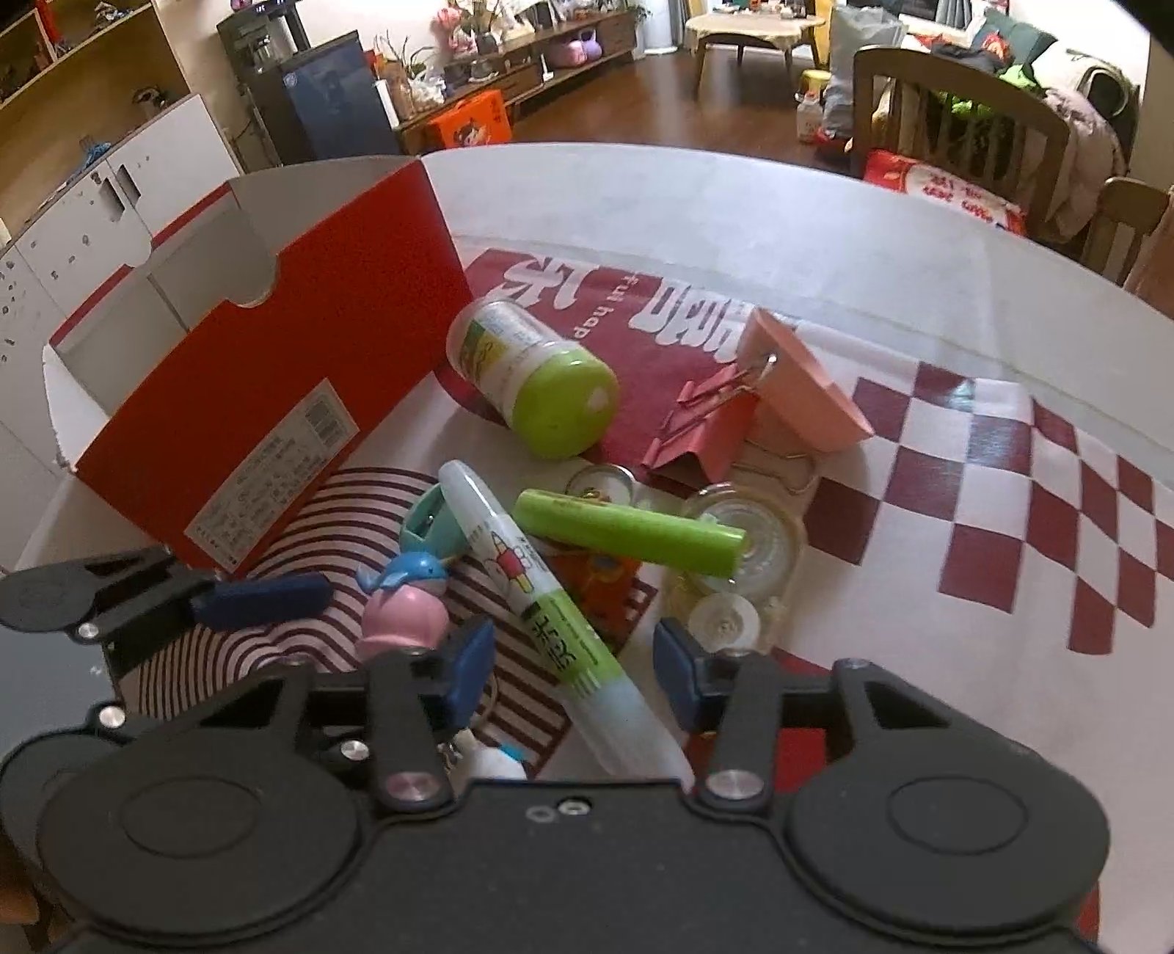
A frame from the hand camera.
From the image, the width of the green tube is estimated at 0.7 inches.
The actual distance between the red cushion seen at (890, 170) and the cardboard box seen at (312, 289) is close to 38.8 inches.
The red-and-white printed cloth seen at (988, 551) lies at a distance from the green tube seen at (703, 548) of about 4.8 inches.
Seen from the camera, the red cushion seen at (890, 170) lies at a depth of 28.5 inches.
